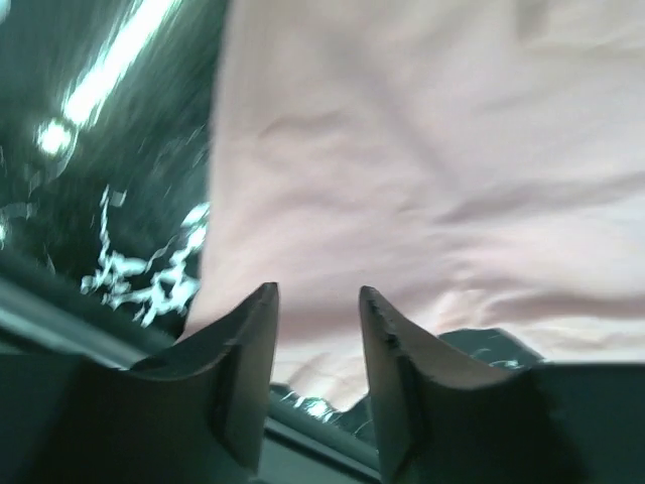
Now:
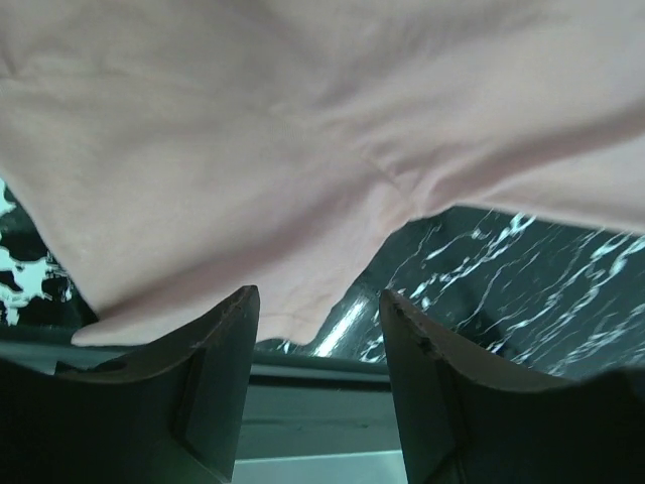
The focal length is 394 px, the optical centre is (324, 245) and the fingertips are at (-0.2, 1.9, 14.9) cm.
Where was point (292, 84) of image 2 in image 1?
[426, 200]
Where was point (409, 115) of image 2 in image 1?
[491, 247]
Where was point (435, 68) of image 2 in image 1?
[520, 222]
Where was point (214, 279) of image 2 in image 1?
[300, 328]
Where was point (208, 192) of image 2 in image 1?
[330, 256]
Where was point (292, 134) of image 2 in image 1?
[409, 234]
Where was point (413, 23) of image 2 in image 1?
[517, 191]
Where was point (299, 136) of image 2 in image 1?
[413, 237]
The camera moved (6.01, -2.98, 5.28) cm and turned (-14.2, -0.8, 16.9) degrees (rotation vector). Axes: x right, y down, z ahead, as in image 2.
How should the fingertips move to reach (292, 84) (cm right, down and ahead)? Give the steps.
In image 1: (426, 200)
Lens distortion: small
Without the rotation = (426, 200) rotated by (14.2, 0.8, -16.9) degrees = (405, 65)
Disparity in x = 405 - 292 = 113 px
Pixels from centre = 405 - 324 = 81 px
Depth = (focal length * move right - pixels from centre * move ahead) / disparity = (394 * 6.01 - 81 * 5.28) / 113 = (2367.94 - 427.68) / 113 = 1940.26 / 113 = 17.2 cm
Right of the camera = (x - centre x) * depth / focal length = (292 - 324) * 17.2 / 394 = -1.4 cm
Down from the camera = (y - centre y) * depth / focal length = (84 - 245) * 17.2 / 394 = -7.0 cm
From the fingertips = (right, down, depth) - fingertips = (-1.4, -7.0, 17.2) - (-0.2, 1.9, 14.9) = (-1.2, -8.9, 2.3) cm
Between the fingers? no
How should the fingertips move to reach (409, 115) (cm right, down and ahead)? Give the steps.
In image 1: (491, 247)
Lens distortion: small
Without the rotation = (491, 247) rotated by (14.2, 0.8, -16.9) degrees = (484, 96)
Disparity in x = 484 - 409 = 75 px
Pixels from centre = 484 - 324 = 160 px
Depth = (focal length * move right - pixels from centre * move ahead) / disparity = (394 * 6.01 - 160 * 5.28) / 75 = (2367.94 - 844.8) / 75 = 1523.14 / 75 = 20.3 cm
Right of the camera = (x - centre x) * depth / focal length = (409 - 324) * 20.3 / 394 = 4.4 cm
Down from the camera = (y - centre y) * depth / focal length = (115 - 245) * 20.3 / 394 = -6.7 cm
From the fingertips = (right, down, depth) - fingertips = (4.4, -6.7, 20.3) - (-0.2, 1.9, 14.9) = (4.6, -8.6, 5.4) cm
Between the fingers? no
